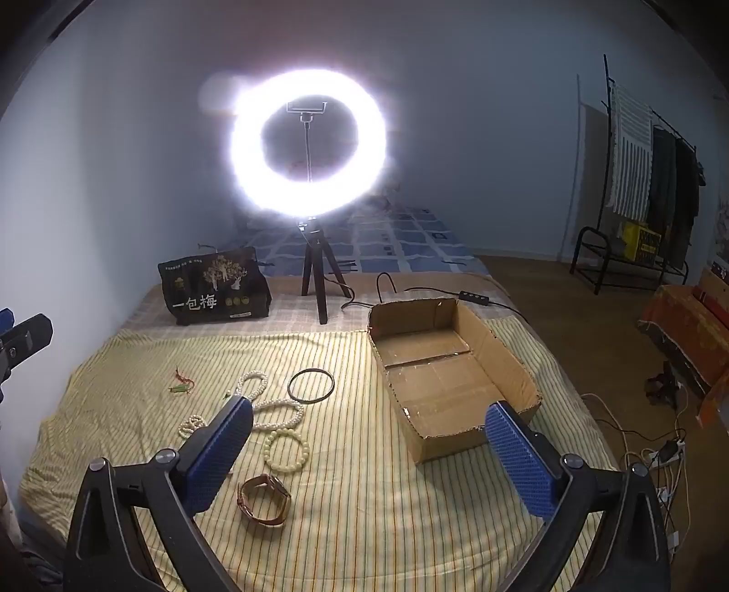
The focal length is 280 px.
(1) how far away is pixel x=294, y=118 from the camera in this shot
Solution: roughly 0.39 m
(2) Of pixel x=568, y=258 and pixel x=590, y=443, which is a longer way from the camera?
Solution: pixel x=568, y=258
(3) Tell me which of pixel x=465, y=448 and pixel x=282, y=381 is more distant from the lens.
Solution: pixel x=282, y=381
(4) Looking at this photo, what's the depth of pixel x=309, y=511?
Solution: roughly 0.24 m
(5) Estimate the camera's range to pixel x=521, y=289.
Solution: roughly 1.42 m
